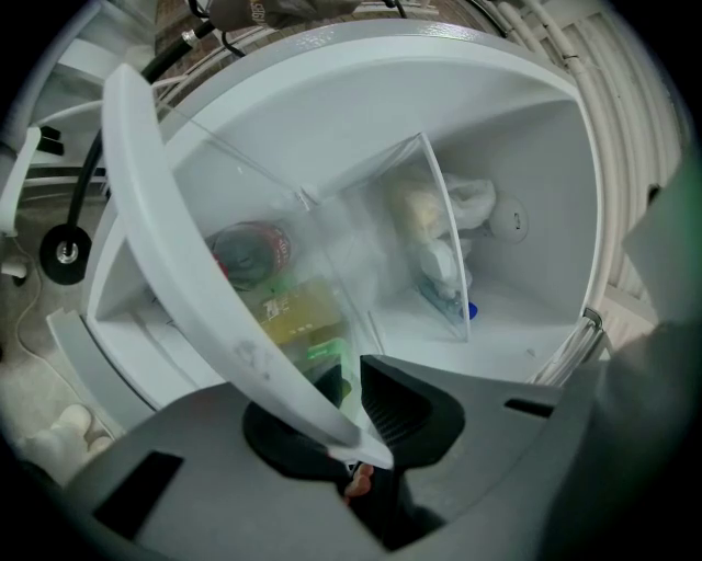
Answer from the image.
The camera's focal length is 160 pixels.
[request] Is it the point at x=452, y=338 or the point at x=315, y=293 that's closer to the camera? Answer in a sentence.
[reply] Looking at the point at x=452, y=338 and the point at x=315, y=293, what sits nearer the lens is the point at x=315, y=293.
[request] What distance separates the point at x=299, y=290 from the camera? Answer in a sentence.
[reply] The range from the camera to the point at x=299, y=290 is 29.3 cm.
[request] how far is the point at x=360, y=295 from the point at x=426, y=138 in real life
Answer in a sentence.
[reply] Between the point at x=426, y=138 and the point at x=360, y=295, the distance is 46.5 cm.
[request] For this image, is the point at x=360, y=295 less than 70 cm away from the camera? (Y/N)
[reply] Y
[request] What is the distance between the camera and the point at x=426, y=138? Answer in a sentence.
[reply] The point at x=426, y=138 appears at a camera distance of 17.6 cm.
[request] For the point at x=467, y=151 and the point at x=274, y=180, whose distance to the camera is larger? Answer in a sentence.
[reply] For the point at x=467, y=151 versus the point at x=274, y=180, the deeper object is the point at x=467, y=151.
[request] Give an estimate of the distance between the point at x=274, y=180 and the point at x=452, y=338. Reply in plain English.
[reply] Straight-line distance, the point at x=274, y=180 to the point at x=452, y=338: 45.0 cm.
